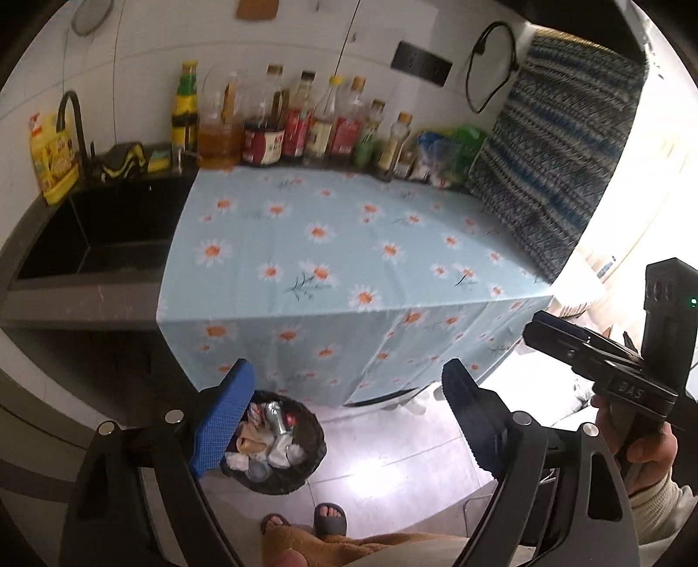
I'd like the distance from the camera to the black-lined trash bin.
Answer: 517 millimetres
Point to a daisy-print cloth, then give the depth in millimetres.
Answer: <340, 244>, 463 millimetres
